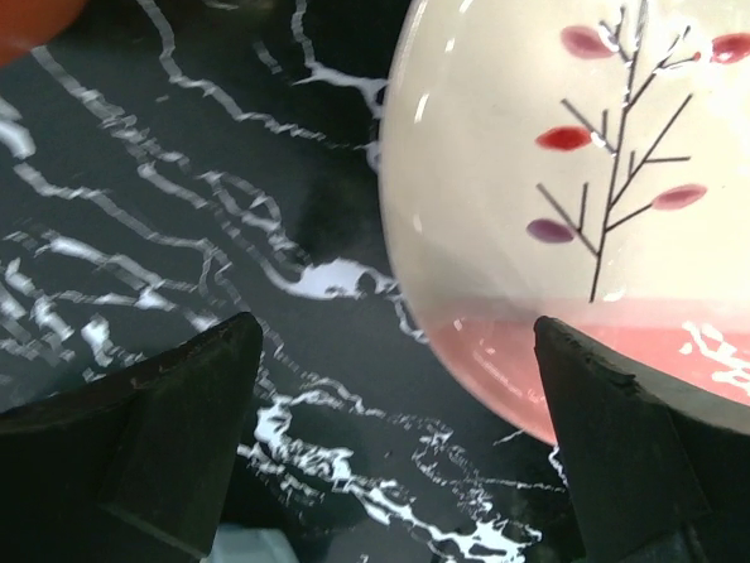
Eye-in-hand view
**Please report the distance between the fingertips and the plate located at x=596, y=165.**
It's 7.2 cm.

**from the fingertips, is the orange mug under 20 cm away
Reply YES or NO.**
YES

